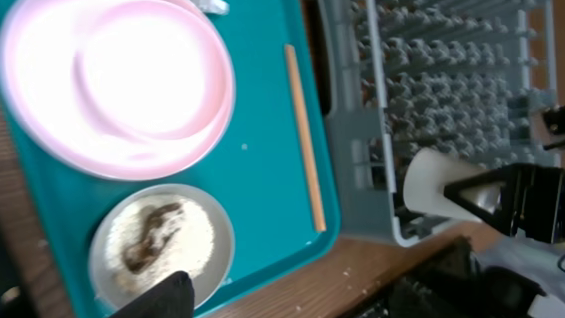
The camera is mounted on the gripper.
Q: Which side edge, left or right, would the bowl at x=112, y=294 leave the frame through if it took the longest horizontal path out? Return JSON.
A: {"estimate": "right"}
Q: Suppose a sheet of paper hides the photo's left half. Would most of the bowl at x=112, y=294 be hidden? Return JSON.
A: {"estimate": "yes"}
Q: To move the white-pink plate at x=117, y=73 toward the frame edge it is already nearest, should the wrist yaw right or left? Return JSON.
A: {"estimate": "right"}
